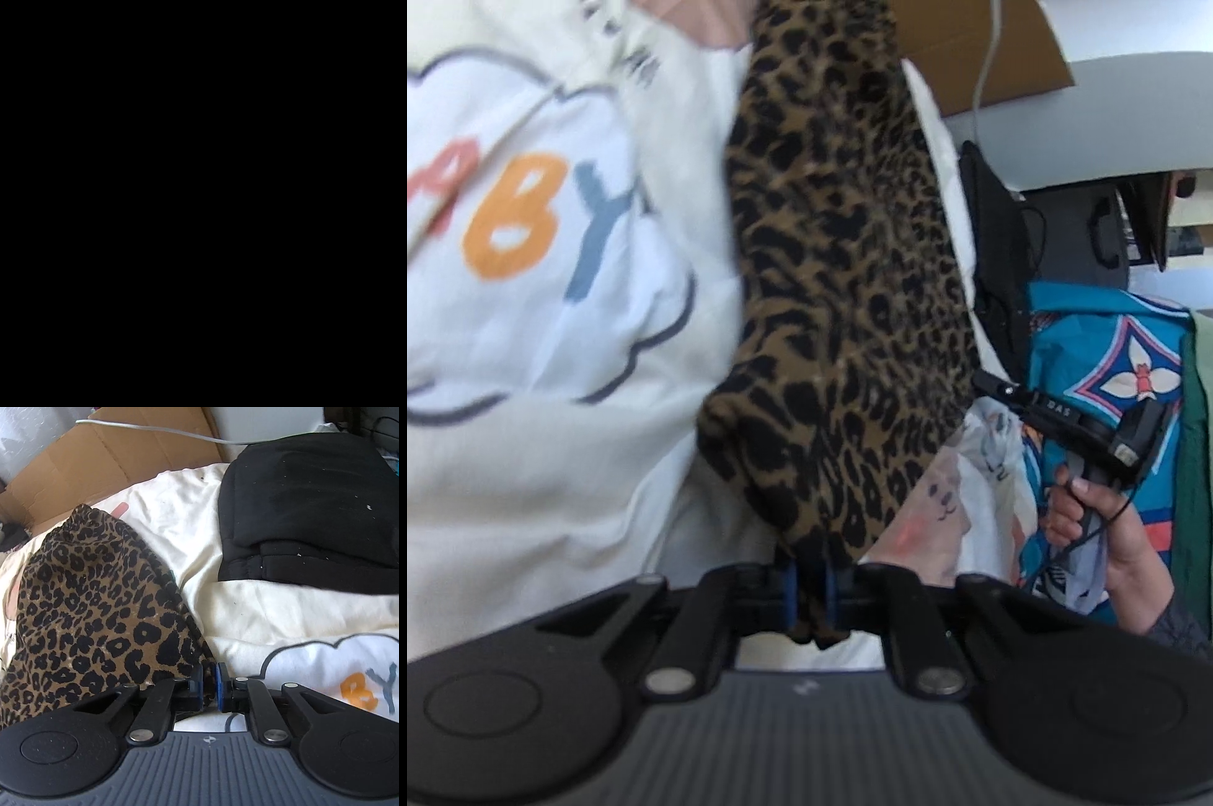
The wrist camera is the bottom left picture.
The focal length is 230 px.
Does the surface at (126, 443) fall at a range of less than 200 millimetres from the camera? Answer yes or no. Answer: No.
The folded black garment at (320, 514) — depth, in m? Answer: Approx. 0.18 metres.
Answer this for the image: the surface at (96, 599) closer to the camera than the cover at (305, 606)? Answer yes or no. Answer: No.
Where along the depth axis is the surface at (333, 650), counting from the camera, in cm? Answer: Approx. 14 centimetres.
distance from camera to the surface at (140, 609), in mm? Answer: Approx. 206 millimetres.
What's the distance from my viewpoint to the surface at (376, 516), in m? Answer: Approx. 0.16 metres.
